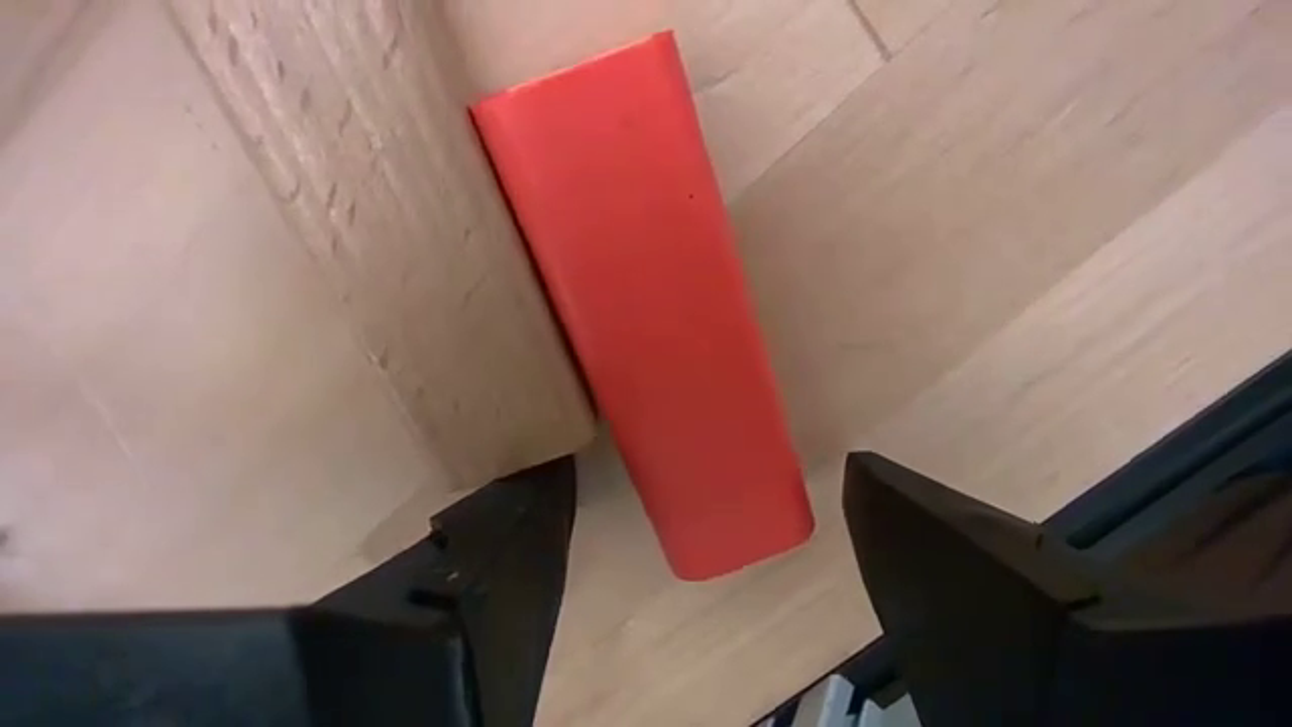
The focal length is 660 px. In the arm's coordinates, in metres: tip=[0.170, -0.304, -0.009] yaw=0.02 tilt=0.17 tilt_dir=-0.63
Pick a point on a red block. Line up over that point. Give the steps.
Red block: pixel (647, 303)
Going straight down, the gripper lands at: (711, 484)
Offset right in the picture ≈ -0.012 m
Offset up in the picture ≈ 0.038 m
Picture right, in the arm's axes = (cos(yaw), sin(yaw)) = (cos(0.02), sin(0.02)) = (1.000, 0.020)
Picture up, in the arm's axes = (-sin(yaw), cos(yaw)) = (-0.020, 1.000)
Move = offset right · picture right + offset up · picture up = -0.012 · (1.000, 0.020) + 0.038 · (-0.020, 1.000) = (-0.013, 0.038) m
Goal = tip + move = (0.170, -0.304) + (-0.013, 0.038) = (0.157, -0.266) m
Length of the move = √((-0.013)² + 0.038²) = 0.040 m
Lined up before the move (within 0.02 m)? 0.040 ≥ 0.02, so no
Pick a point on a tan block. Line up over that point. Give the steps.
Tan block: pixel (326, 184)
Going straight down, the gripper lands at: (711, 484)
Offset right in the picture ≈ -0.048 m
Offset up in the picture ≈ 0.052 m
Picture right, in the arm's axes = (cos(yaw), sin(yaw)) = (cos(0.02), sin(0.02)) = (1.000, 0.020)
Picture up, in the arm's axes = (-sin(yaw), cos(yaw)) = (-0.020, 1.000)
Move = offset right · picture right + offset up · picture up = -0.048 · (1.000, 0.020) + 0.052 · (-0.020, 1.000) = (-0.049, 0.051) m
Goal = tip + move = (0.170, -0.304) + (-0.049, 0.051) = (0.121, -0.253) m
Length of the move = √((-0.049)² + 0.051²) = 0.071 m
Lined up before the move (within 0.02 m)? 0.071 ≥ 0.02, so no
